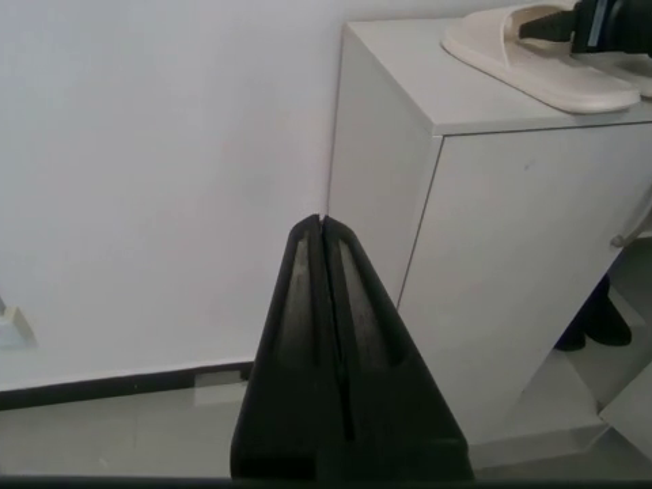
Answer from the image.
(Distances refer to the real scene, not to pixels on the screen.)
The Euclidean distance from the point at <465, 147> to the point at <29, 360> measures 650 millimetres.
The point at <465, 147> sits 261 millimetres from the camera.
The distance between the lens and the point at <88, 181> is 452 millimetres.
